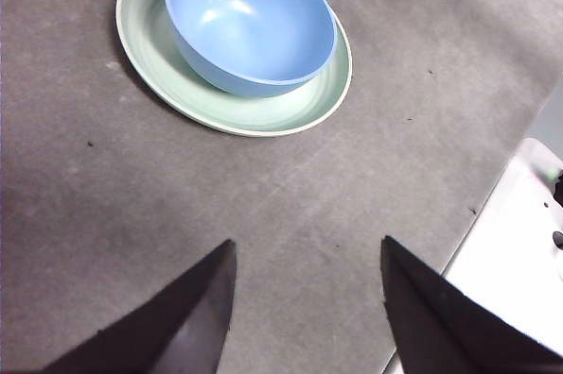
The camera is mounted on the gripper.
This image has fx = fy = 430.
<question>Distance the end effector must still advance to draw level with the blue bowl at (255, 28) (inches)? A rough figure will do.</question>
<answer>12in</answer>
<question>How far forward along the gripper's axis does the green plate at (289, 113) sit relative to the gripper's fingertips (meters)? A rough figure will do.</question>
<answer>0.25m</answer>
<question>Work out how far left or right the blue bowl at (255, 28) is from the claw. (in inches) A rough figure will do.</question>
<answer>left by 2in</answer>
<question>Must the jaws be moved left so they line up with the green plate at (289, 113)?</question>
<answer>yes</answer>
